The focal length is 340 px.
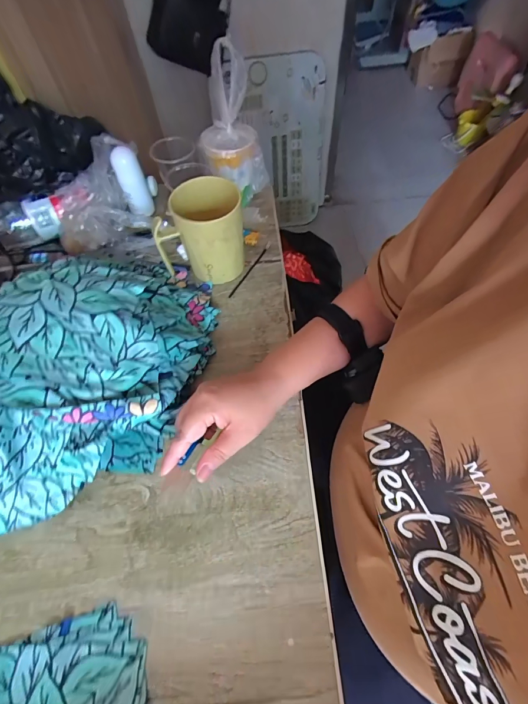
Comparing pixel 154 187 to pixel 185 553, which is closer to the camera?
pixel 185 553

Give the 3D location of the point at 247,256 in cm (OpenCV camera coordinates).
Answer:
(-2.3, -13.8, 48.8)

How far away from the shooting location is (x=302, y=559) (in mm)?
301

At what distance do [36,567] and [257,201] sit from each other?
0.538m

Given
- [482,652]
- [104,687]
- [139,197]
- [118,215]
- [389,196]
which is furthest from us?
[389,196]

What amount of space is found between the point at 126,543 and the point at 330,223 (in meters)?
1.538

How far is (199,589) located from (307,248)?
890 millimetres

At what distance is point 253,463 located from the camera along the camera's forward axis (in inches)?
13.49

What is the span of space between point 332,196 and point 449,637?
171.8 centimetres

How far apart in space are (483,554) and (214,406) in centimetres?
21.0

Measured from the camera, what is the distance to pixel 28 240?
0.502m

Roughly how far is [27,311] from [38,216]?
24.4 centimetres

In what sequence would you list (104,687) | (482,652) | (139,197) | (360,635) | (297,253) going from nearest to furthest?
(482,652)
(104,687)
(360,635)
(139,197)
(297,253)

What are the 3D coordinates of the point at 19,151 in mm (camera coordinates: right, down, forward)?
(-297, -243, 410)

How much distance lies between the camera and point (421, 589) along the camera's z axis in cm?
20.6

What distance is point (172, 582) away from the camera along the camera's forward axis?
29.4cm

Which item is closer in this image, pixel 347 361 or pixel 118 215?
pixel 347 361

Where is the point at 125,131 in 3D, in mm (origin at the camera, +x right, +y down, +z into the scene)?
(-341, -542, 832)

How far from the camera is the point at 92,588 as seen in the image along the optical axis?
0.964 feet

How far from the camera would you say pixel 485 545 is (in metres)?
0.189

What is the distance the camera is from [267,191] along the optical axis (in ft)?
1.768

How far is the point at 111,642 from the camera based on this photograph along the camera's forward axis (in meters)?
0.274
